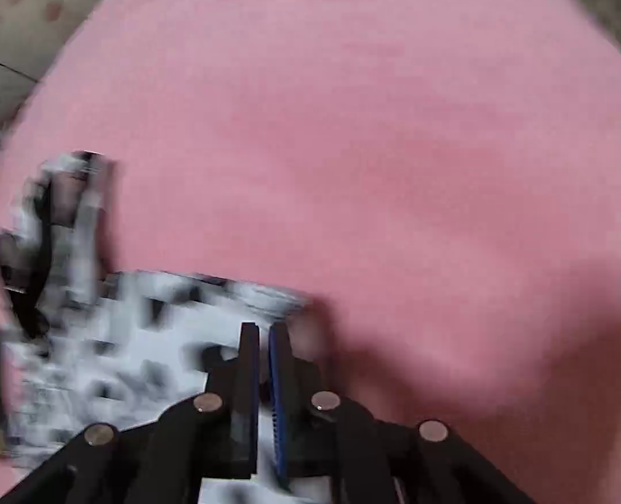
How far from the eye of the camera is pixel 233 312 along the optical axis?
18.7 centimetres

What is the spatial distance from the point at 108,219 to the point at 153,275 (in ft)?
0.488

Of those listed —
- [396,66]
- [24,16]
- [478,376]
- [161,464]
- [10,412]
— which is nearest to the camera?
[161,464]

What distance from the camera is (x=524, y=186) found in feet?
0.502

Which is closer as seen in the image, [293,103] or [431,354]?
[431,354]

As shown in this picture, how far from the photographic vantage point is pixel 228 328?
0.187 m

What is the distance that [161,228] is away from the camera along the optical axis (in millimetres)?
275

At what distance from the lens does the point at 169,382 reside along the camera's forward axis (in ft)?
0.672

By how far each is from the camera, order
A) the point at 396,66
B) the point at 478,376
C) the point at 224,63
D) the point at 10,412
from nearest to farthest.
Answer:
the point at 478,376 → the point at 396,66 → the point at 224,63 → the point at 10,412

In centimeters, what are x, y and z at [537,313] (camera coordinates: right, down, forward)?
(10.6, 2.9, 13.7)

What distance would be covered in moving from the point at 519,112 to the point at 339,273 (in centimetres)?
13.8

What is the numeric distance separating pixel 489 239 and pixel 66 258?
0.368m

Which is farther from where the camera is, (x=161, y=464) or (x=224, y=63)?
(x=224, y=63)

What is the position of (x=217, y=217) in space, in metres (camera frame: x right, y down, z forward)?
(-0.066, -0.024, 0.244)

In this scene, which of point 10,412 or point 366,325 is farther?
point 10,412

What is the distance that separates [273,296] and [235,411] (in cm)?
10.2

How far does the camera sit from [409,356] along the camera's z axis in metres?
0.157

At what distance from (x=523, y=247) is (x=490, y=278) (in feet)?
0.074

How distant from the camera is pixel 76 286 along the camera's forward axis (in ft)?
0.910

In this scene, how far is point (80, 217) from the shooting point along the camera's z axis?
295mm

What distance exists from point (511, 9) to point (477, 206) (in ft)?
0.479

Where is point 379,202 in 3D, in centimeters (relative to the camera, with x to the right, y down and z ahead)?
(3.8, -2.7, 18.9)

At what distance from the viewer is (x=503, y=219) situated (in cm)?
15.5
